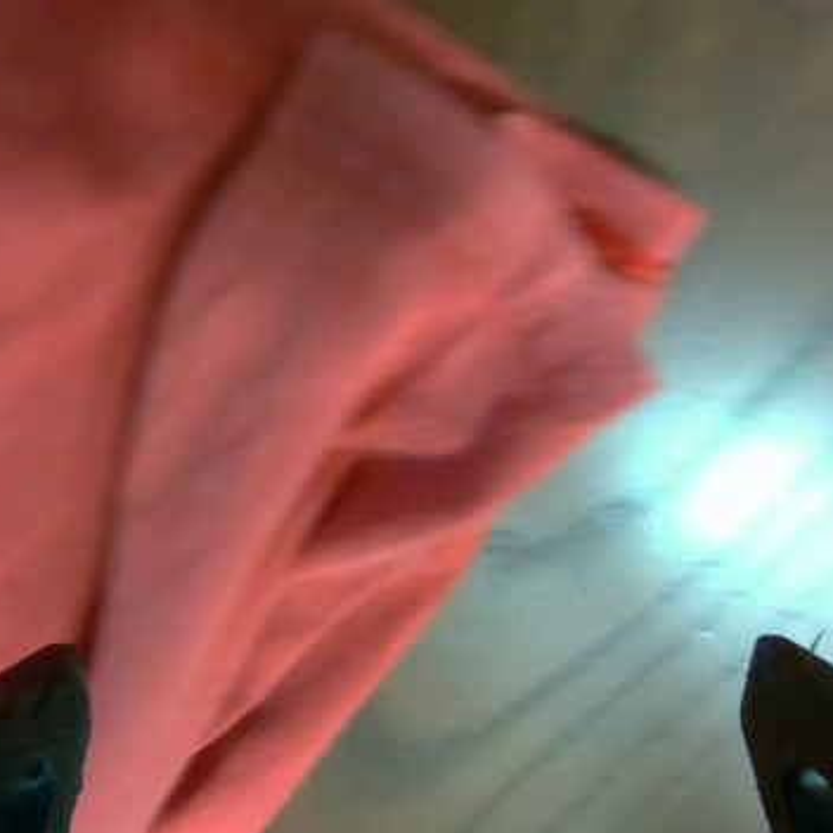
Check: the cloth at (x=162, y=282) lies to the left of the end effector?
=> yes
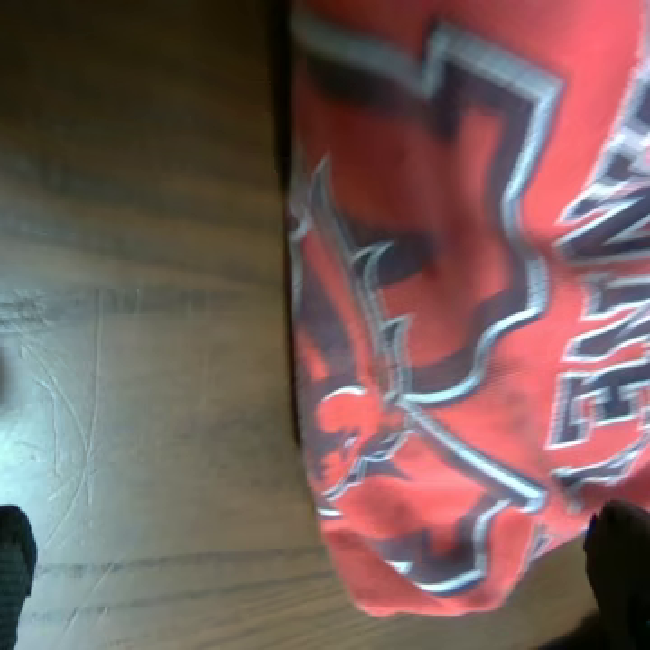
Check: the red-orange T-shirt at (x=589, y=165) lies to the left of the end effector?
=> no
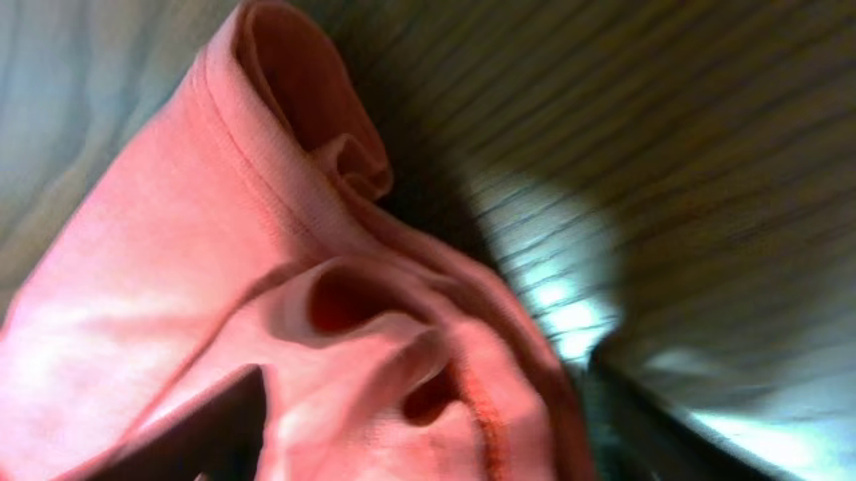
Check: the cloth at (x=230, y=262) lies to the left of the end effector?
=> yes
